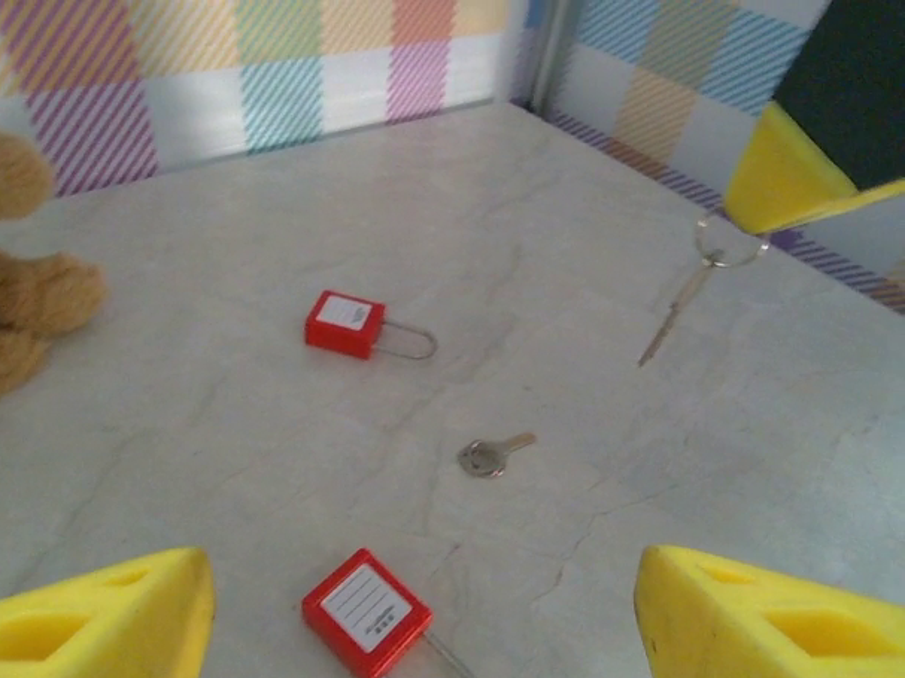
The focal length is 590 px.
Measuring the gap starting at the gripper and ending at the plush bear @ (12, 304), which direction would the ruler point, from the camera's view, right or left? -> left
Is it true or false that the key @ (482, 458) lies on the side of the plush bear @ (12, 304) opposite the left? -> true
